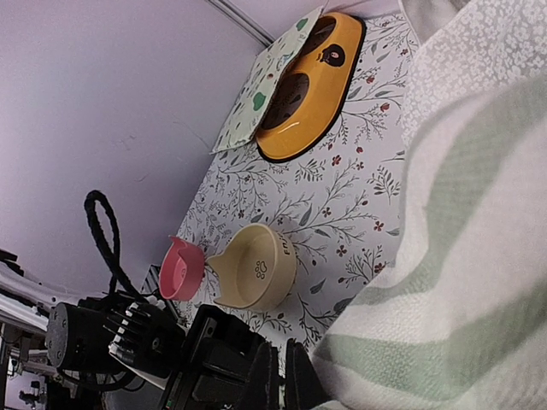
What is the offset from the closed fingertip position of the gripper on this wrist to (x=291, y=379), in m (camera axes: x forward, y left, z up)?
(-0.026, -0.003, 0.006)

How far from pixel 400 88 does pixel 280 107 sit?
231mm

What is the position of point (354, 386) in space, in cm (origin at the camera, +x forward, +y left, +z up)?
(8.0, -2.6, -6.0)

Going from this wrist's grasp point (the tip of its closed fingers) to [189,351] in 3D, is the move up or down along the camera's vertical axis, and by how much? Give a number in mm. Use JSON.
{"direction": "down", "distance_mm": 57}

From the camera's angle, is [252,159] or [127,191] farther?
[127,191]

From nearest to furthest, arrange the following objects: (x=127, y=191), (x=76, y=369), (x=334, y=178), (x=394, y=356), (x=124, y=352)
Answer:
(x=394, y=356) → (x=124, y=352) → (x=76, y=369) → (x=334, y=178) → (x=127, y=191)

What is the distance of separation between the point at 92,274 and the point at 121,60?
22.07 inches

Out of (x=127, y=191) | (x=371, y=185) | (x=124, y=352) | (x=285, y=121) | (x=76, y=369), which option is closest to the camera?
(x=124, y=352)

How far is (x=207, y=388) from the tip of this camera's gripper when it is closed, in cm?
10.8

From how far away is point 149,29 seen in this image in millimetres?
603

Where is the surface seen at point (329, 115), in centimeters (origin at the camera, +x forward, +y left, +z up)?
(44.6, -8.7, 13.9)

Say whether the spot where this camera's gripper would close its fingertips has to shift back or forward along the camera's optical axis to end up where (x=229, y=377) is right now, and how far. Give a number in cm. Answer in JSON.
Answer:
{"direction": "forward", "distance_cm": 7.5}

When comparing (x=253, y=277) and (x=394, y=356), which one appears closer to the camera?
(x=394, y=356)

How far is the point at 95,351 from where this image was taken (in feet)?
0.581

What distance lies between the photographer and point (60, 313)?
0.595 ft

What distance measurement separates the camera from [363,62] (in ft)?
1.469

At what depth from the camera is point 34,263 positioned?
1.838 feet

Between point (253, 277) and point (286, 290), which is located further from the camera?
point (253, 277)

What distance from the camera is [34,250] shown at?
556mm

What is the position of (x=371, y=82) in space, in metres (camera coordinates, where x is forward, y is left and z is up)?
(0.417, -0.152, 0.191)

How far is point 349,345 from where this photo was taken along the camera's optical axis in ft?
0.294

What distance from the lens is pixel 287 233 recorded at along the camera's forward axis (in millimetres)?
422

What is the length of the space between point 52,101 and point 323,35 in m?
0.622

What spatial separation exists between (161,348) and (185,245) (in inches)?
16.73

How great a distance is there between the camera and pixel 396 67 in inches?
15.30

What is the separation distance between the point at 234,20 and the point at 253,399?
2.888ft

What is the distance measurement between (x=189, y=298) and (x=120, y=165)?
377mm
